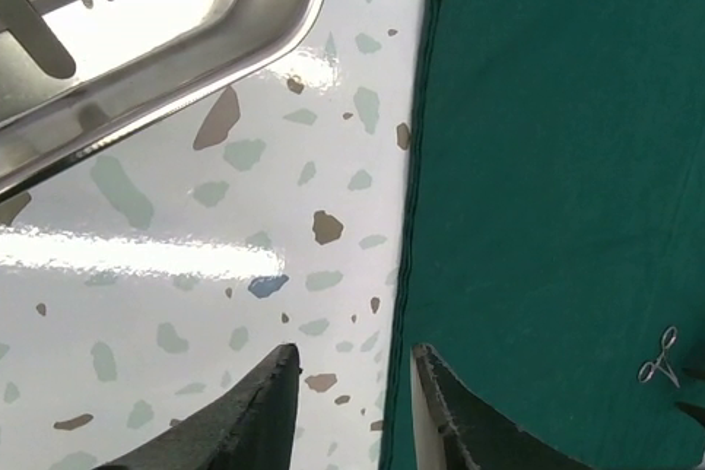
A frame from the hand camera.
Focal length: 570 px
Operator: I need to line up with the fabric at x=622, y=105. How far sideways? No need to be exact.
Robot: right by 164 mm
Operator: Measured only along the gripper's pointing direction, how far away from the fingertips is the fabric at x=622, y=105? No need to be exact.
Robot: 239 mm
